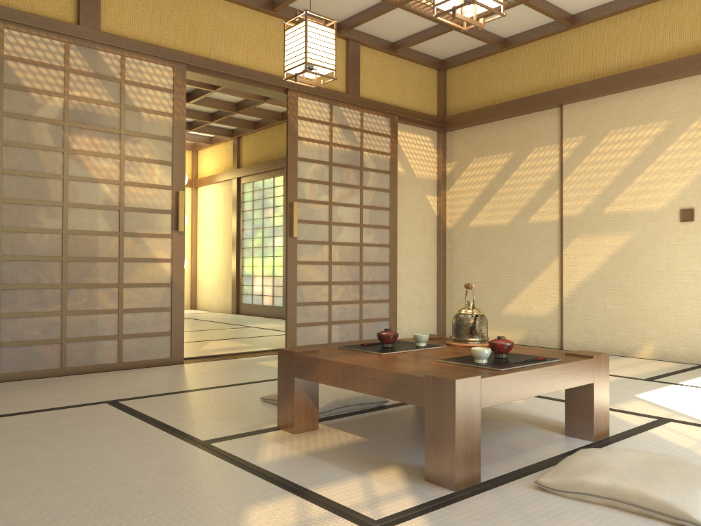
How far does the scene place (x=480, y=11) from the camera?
9.00 feet

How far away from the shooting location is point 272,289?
9.21 metres

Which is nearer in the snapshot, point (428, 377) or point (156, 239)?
point (428, 377)

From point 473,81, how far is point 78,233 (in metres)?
4.20

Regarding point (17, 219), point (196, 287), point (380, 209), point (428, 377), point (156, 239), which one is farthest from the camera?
point (196, 287)

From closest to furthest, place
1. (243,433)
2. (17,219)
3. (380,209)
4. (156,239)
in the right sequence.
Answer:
(243,433), (17,219), (156,239), (380,209)

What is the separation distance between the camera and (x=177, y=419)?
2.82 metres

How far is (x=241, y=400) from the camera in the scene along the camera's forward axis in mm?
3241

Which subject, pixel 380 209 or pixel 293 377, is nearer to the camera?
pixel 293 377

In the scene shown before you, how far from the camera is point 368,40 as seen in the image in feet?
19.3

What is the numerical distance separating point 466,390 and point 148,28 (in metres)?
3.85

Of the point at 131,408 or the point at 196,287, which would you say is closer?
the point at 131,408

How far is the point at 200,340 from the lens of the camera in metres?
6.03

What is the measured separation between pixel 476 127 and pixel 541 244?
146 cm

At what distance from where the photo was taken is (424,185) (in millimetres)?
6463

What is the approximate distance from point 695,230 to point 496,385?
349 cm

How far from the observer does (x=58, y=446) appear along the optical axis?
2378mm

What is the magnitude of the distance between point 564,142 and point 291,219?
102 inches

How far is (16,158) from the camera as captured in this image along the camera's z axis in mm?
3852

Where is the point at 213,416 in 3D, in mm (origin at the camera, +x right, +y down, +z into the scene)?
(-649, 727, 2885)

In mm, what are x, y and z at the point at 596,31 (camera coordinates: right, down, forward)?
(2155, -2023, 5316)

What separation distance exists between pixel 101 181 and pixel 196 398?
182cm

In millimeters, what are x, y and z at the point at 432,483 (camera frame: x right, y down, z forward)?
(266, 716, 1974)
